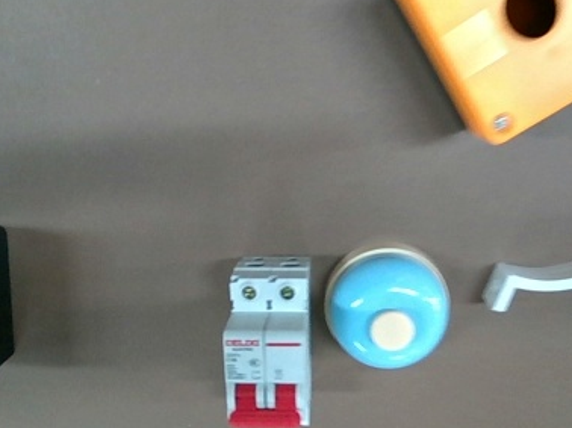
Q: Tap the circuit breaker on its right side, camera view. Does the circuit breaker end up farther or closer, relative to the blue dome?
1) farther
2) closer
A: 1)
Q: Which side of the blue dome do I nudge, right or left, so it ends up farther from the middle of the image?
1) right
2) left
A: 2)
